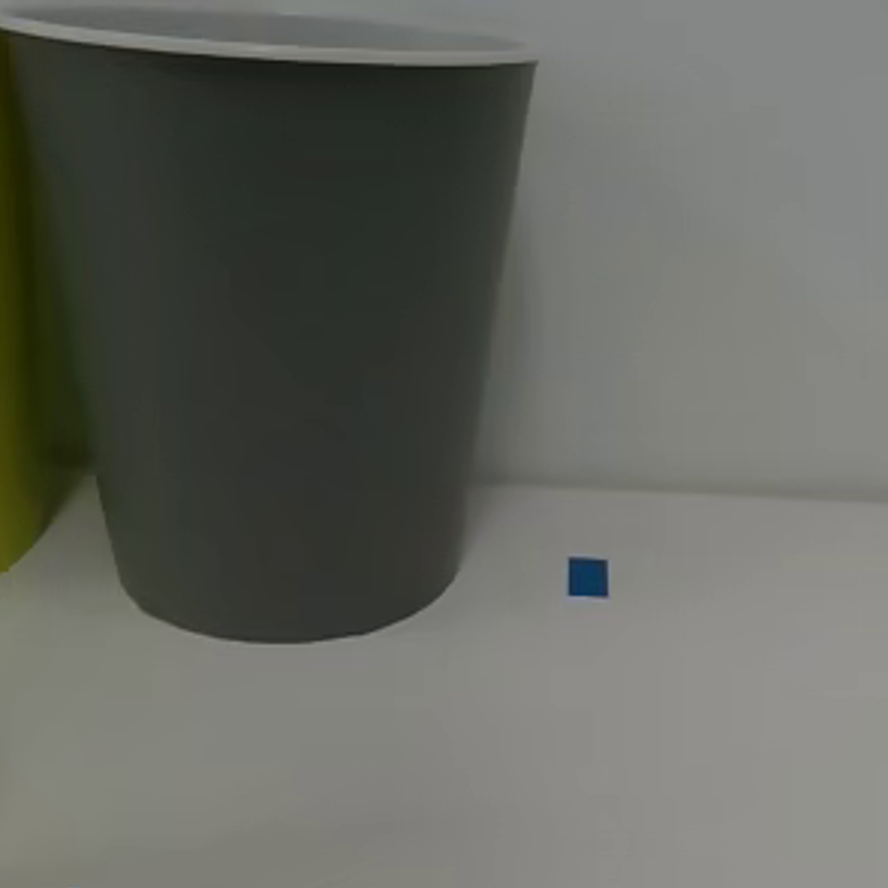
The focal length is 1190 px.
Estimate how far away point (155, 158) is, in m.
0.382
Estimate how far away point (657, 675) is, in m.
0.488
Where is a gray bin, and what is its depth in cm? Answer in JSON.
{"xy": [281, 302], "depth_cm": 41.1}
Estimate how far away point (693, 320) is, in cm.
61.0
